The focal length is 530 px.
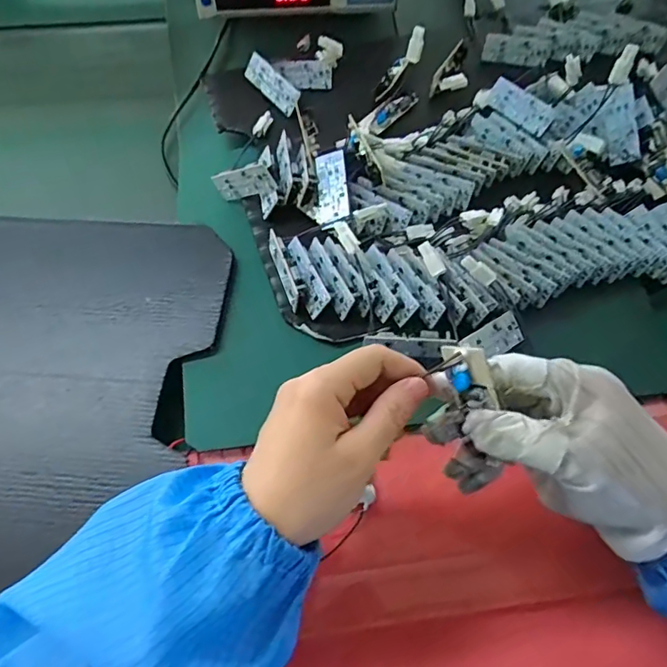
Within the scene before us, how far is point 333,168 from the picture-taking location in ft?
1.40

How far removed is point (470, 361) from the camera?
264mm

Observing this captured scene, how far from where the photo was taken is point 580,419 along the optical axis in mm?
261

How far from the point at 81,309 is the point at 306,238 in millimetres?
179

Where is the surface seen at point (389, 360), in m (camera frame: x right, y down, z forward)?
(0.028, 0.013, 0.264)

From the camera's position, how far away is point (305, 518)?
23.4 centimetres

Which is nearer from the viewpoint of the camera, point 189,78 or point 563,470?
point 563,470

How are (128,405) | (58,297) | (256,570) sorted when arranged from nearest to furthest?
(256,570), (128,405), (58,297)

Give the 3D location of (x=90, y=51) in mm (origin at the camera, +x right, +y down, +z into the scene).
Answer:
(-281, -327, 614)

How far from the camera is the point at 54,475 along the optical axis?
0.34 meters

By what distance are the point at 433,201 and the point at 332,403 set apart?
249 mm

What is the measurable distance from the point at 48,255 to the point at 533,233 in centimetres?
38.6

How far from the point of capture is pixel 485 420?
0.855 ft

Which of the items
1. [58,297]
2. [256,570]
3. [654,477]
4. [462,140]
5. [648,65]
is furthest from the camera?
[648,65]

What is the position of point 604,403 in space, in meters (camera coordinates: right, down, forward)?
(0.133, 0.035, 0.261)

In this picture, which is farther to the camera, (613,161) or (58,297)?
(613,161)

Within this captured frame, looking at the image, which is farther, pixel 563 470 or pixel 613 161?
pixel 613 161

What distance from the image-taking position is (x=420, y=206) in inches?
16.90

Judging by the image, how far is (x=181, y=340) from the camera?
38.5cm

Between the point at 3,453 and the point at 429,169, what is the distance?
38.6cm

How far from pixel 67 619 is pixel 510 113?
0.49 metres

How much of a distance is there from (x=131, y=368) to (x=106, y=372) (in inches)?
0.70

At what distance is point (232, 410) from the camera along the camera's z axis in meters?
0.36
